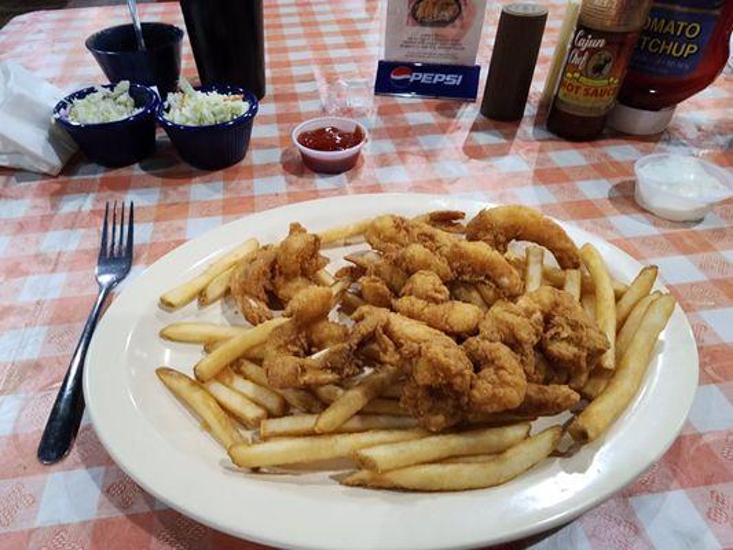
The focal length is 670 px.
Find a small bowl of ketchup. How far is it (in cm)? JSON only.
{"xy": [329, 143], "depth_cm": 55.0}
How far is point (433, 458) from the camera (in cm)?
31.1
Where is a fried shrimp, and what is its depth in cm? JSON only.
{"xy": [523, 230], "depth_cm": 39.9}
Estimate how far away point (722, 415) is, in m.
0.369
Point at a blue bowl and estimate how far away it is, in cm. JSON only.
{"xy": [117, 132], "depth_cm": 52.4}
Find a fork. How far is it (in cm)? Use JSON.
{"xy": [70, 385], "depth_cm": 36.6}
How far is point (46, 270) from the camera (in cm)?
45.5
